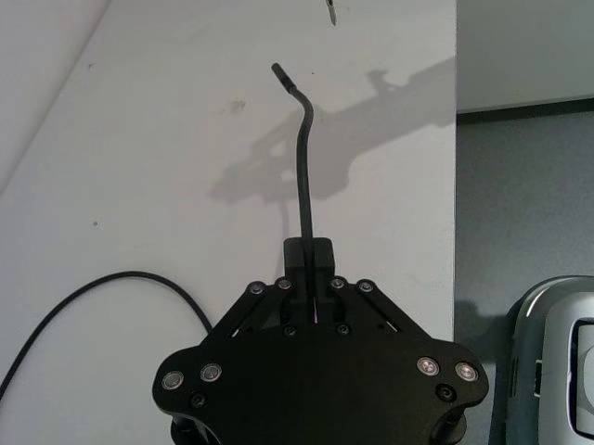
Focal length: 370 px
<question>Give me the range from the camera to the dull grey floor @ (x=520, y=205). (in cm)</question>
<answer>Somewhere near 87.5 cm.</answer>
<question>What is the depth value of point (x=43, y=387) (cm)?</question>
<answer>About 26.1 cm.</answer>
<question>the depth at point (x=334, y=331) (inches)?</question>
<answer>It's about 4.3 in away.</answer>
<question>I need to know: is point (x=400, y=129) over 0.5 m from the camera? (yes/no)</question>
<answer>no</answer>
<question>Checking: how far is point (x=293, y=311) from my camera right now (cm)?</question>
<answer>It's 14.1 cm away.</answer>
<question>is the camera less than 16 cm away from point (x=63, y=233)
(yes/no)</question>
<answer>no</answer>
